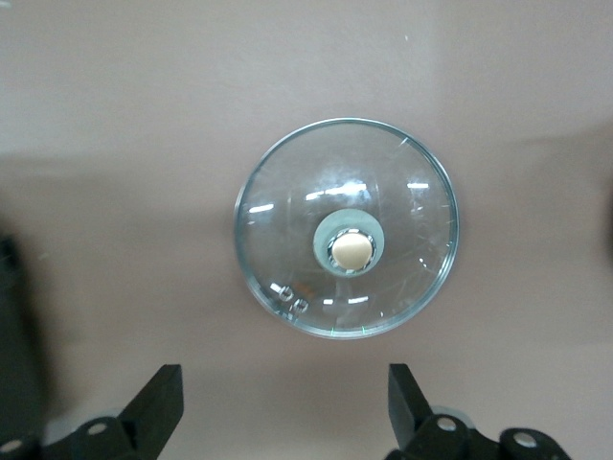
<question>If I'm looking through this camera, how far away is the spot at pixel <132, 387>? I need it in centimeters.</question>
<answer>~44.2 cm</answer>
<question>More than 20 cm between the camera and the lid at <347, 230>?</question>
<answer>yes</answer>
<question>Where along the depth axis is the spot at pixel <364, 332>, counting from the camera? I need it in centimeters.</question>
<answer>~42.5 cm</answer>
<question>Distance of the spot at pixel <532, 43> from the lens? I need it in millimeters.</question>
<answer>~360 mm</answer>
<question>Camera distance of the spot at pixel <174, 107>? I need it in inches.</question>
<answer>~14.6 in</answer>
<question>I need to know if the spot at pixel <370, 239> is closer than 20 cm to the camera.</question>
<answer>no</answer>
